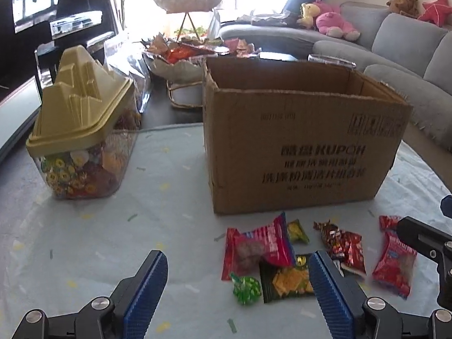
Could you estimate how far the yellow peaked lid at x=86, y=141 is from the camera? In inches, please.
9.7
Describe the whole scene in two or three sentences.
You are looking over a table with a pale cover, where an open brown box sits behind a small group of brightly wrapped snacks. A clear tub of colourful items with a gold lid is on the left. Behind the table is a grey sofa with plush toys on it, and dark gripper fingers reach in from the bottom of the view.
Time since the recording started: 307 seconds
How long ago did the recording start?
307 seconds ago
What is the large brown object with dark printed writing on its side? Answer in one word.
Box
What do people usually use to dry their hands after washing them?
A towel
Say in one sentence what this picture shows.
A cardboard box stands on a covered table with colourful wrapped snacks in front of it and a clear tub with a gold lid to the left.
